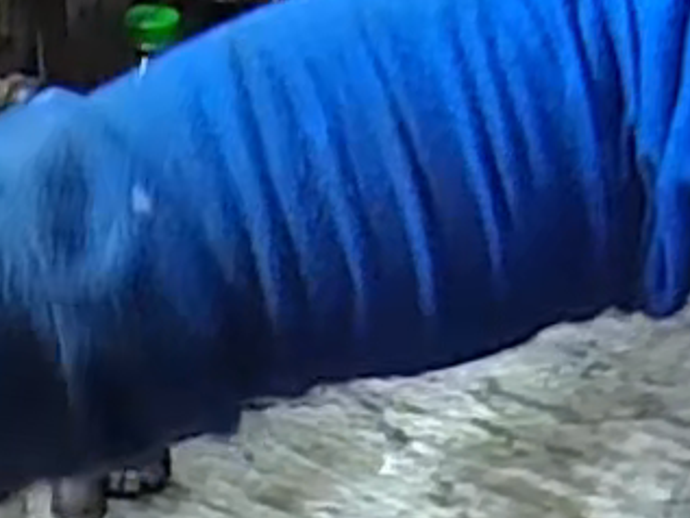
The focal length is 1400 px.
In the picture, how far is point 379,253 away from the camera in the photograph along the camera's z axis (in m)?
0.314

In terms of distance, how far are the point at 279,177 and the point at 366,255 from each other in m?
0.026

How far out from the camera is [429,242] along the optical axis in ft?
1.049

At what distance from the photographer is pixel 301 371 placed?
335 mm

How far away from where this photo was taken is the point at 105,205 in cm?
28.7

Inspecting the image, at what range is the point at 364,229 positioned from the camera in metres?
0.311

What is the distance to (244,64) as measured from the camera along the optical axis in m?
0.317

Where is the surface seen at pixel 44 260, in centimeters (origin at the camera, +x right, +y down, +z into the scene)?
(-6.0, 0.0, 27.8)

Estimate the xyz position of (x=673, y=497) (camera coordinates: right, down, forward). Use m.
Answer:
(0.186, 0.139, 0.858)

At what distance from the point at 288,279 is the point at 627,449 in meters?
0.610

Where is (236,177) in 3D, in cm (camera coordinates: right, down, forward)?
(-2.4, -1.8, 30.4)

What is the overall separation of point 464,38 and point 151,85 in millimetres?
71

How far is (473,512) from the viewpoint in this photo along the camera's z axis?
2.722 ft

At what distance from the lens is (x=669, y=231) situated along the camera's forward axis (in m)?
0.337

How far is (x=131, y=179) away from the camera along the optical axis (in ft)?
0.959
